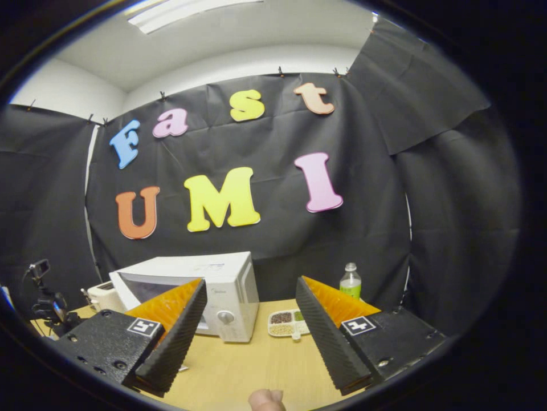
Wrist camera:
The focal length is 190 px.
Question: Let me know the depth of the microwave at (224, 303). (Unit: centimetres)
Answer: approx. 34.4 centimetres

Question: Let me know the depth of the spot at pixel (103, 227). (Unit: centimetres)
Answer: approx. 74.5 centimetres

Question: Let me know the depth of the spot at pixel (193, 82). (Unit: centimetres)
Answer: approx. 130.2 centimetres

Question: Let me know the depth of the spot at pixel (266, 128). (Unit: centimetres)
Answer: approx. 84.6 centimetres

